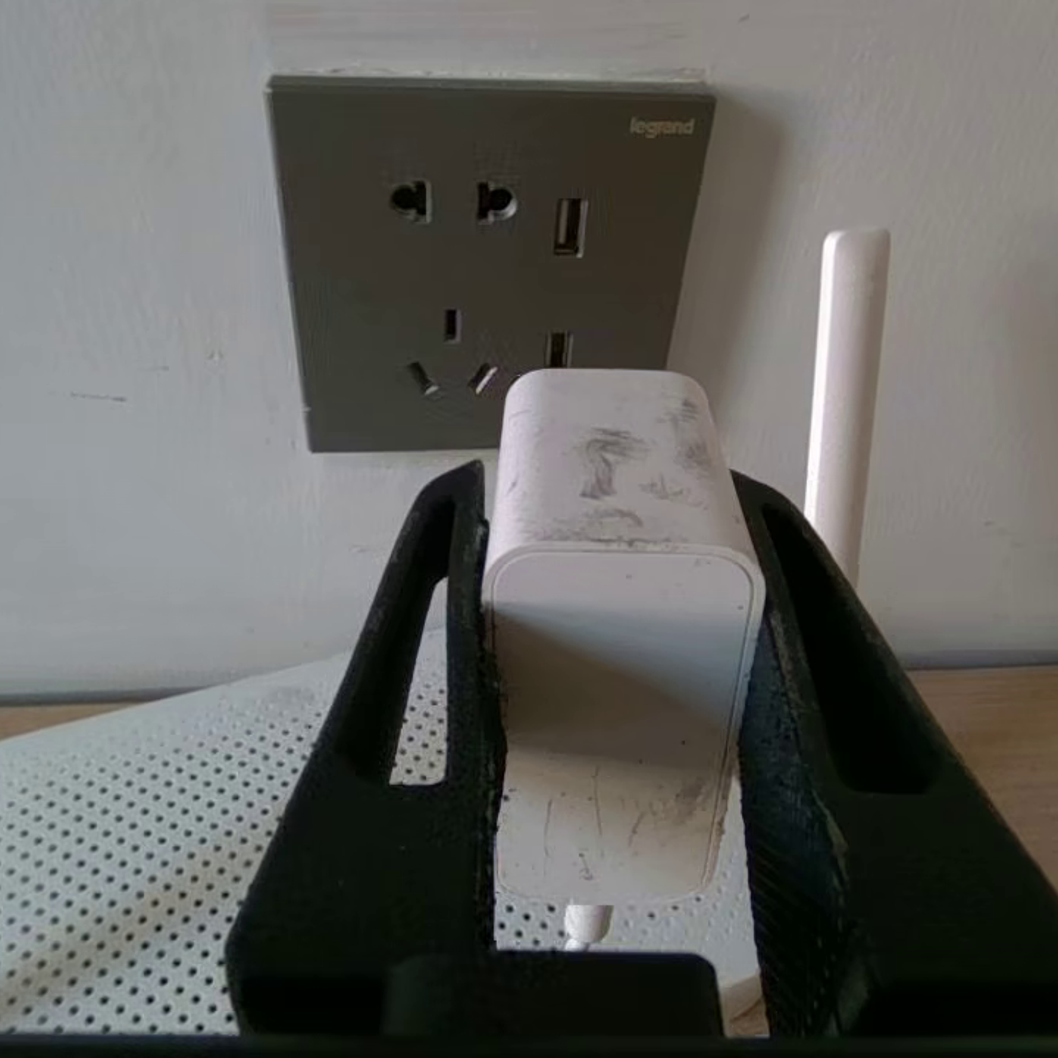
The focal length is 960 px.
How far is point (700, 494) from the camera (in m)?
0.102
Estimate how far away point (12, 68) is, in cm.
18.5
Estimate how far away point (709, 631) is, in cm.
9.8
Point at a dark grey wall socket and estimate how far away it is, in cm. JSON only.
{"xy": [487, 256], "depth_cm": 20.9}
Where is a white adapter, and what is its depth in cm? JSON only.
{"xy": [622, 616], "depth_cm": 9.7}
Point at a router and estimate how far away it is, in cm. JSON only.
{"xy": [94, 867], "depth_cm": 24.8}
